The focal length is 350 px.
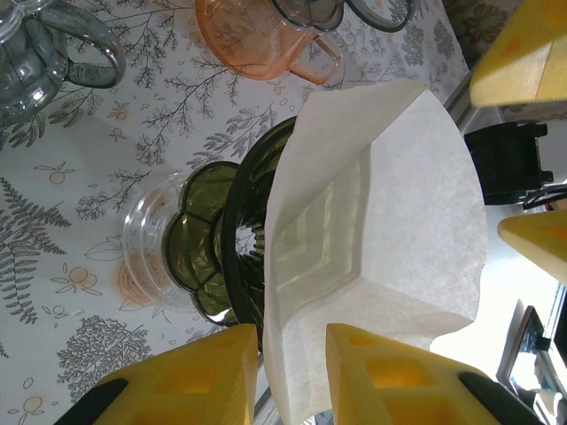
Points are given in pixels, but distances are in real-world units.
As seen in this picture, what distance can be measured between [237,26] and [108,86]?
15.3 centimetres

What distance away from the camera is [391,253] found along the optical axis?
15.6 cm

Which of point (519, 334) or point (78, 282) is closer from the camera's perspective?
point (78, 282)

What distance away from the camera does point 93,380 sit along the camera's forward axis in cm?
23.5

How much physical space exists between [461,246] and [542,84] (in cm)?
6.5

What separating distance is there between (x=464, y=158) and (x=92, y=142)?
236 millimetres

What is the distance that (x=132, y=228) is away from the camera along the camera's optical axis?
255 millimetres

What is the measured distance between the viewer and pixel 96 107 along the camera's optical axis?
0.806 feet

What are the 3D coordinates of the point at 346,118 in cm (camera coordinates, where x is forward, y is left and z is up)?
(12.1, -2.1, 3.3)

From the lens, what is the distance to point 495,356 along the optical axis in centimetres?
58.3

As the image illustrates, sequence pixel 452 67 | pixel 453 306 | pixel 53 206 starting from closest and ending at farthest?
pixel 453 306 < pixel 53 206 < pixel 452 67

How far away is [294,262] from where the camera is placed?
164mm

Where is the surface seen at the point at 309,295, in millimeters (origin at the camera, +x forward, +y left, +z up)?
(148, -10, -35)

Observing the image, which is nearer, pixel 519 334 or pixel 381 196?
pixel 381 196

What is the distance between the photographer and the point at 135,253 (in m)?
0.25

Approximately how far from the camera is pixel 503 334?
60.5cm

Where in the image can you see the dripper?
(242, 222)

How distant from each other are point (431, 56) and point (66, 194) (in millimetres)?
520
